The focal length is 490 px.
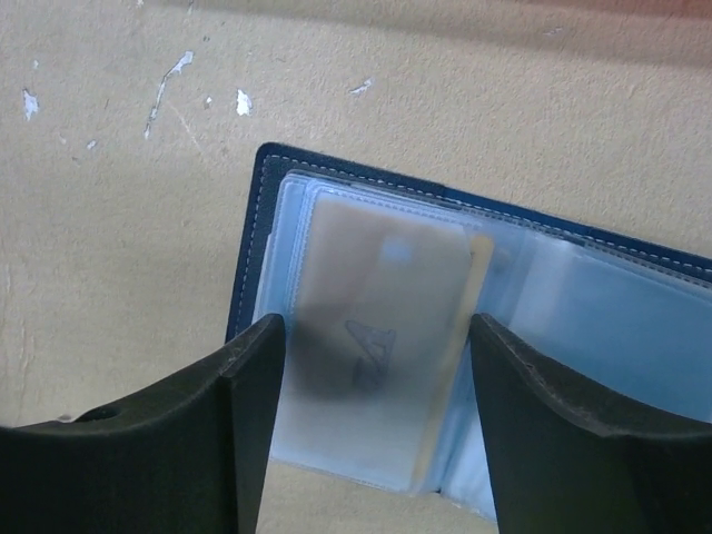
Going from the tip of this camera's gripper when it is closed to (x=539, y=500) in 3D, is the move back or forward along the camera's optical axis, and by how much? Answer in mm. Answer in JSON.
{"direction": "back", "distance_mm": 69}

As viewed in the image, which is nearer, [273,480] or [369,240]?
[369,240]

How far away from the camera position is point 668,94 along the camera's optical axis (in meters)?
0.129

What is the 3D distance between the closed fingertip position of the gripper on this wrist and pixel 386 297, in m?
0.009

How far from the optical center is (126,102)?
15.5 centimetres

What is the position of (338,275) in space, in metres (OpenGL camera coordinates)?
(-0.005, -0.003, -0.152)

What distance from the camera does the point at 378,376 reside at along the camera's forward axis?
0.158 meters

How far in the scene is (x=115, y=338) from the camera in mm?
178

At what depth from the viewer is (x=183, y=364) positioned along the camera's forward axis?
17.6cm

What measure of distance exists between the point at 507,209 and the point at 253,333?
8.2 cm

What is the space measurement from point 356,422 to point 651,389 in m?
0.095

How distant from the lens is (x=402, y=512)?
178 millimetres

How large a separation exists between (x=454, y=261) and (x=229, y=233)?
0.073 meters

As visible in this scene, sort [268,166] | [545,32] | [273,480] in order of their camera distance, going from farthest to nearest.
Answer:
1. [273,480]
2. [268,166]
3. [545,32]

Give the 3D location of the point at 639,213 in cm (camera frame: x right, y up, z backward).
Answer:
(8.4, 1.6, -13.8)

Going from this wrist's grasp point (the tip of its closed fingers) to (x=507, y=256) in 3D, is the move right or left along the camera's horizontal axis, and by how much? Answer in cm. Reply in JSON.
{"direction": "right", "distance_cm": 3.8}

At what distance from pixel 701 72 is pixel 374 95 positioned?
90 millimetres

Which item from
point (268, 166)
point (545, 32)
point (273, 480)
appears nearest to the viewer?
point (545, 32)

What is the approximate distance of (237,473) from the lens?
96 millimetres

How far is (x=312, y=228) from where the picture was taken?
0.150 meters

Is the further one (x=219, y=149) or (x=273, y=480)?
(x=273, y=480)

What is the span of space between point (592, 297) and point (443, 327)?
0.045m

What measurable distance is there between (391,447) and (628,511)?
0.116 meters

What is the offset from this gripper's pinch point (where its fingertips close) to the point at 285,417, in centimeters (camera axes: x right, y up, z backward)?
(-3.1, -3.5, -1.9)

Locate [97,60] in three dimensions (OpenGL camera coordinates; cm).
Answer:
(-7.9, 6.3, -15.3)

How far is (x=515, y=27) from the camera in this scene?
0.430 ft

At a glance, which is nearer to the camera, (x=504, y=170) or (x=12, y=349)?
(x=504, y=170)
